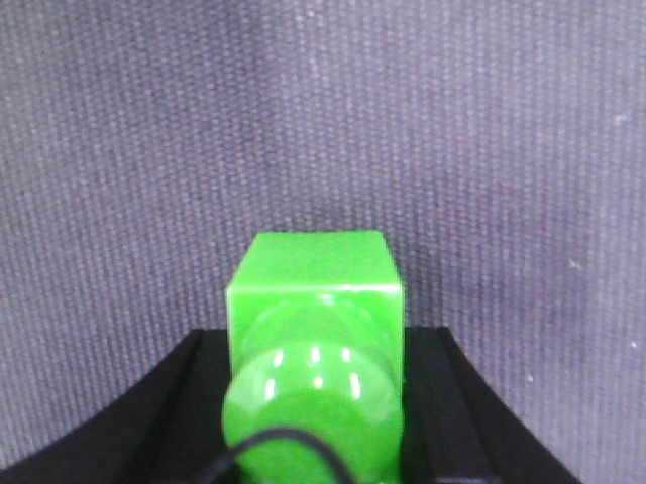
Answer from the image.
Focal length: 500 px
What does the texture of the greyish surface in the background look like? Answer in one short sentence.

It has a fine, woven-looking texture with tiny pale dots.

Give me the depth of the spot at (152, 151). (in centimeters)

13.0

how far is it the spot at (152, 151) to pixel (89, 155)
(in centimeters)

1.7

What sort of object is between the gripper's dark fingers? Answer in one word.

Block

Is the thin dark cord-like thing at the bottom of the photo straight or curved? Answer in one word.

Curved

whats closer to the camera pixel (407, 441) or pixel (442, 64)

pixel (407, 441)

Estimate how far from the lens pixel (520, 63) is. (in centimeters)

11.5

